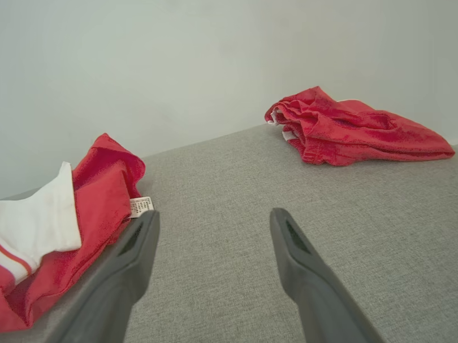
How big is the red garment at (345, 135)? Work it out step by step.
Real span ~ 18.0 cm
Edge pixels: (269, 109), (415, 160)
Span in pixels = sqrt((415 - 269)**2 + (160 - 109)**2) = 155 px
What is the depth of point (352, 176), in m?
0.277
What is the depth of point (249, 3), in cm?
50.8
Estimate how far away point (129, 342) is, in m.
0.181
